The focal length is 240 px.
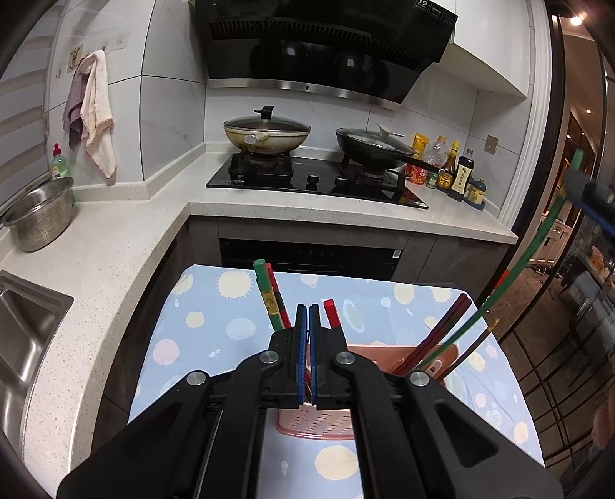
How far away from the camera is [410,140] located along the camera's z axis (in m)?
1.08

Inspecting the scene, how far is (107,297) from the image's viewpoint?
0.27 metres

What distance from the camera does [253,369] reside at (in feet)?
0.23

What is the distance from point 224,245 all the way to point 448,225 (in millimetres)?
727

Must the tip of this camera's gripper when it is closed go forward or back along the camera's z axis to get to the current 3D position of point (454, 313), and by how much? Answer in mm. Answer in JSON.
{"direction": "forward", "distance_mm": 56}

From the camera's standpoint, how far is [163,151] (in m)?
0.61

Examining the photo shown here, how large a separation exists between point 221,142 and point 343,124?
0.59 m

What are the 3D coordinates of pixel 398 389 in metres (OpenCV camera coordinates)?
(0.030, 0.047, 0.065)

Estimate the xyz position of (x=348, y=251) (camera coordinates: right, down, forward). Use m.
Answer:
(0.125, 0.009, 0.731)

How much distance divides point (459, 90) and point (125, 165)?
1.56 metres

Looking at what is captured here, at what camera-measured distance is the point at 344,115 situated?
993 millimetres

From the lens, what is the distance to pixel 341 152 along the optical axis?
1089mm

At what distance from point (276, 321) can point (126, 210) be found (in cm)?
59.2

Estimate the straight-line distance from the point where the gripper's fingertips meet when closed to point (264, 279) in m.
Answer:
0.04

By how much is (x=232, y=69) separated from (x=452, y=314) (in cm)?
108.2

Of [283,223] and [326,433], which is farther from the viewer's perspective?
[283,223]

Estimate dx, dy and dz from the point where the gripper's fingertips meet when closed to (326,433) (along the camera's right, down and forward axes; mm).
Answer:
(21, 181, 84)

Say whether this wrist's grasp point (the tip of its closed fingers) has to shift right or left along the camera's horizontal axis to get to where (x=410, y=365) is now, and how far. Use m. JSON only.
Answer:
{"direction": "right", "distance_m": 0.103}

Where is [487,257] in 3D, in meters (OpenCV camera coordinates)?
(0.794, 0.038, 0.830)

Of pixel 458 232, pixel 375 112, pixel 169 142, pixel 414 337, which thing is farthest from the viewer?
pixel 375 112

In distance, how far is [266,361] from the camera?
7.6 cm

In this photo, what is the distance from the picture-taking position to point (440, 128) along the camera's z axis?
1.04 metres

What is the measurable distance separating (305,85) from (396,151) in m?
0.50

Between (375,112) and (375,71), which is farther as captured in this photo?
(375,112)

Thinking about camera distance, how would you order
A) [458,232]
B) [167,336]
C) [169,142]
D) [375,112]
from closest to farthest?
1. [167,336]
2. [169,142]
3. [458,232]
4. [375,112]

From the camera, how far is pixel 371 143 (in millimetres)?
741
